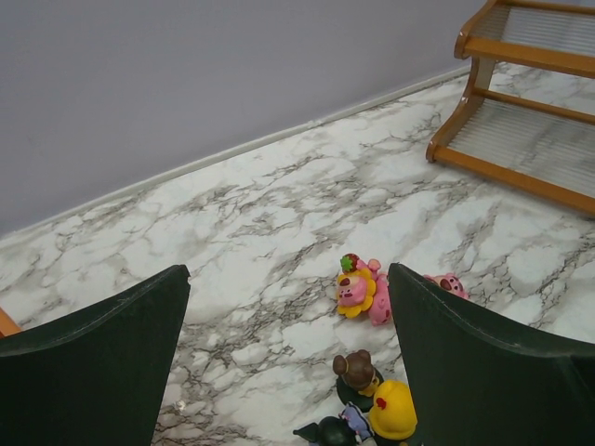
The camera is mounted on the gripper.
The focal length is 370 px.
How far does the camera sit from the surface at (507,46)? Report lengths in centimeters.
40.8
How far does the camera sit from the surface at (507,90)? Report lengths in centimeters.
62.1
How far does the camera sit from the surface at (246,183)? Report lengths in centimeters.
56.9
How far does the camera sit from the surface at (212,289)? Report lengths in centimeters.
45.5
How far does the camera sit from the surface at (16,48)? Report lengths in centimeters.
43.6
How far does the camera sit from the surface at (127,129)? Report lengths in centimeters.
55.2
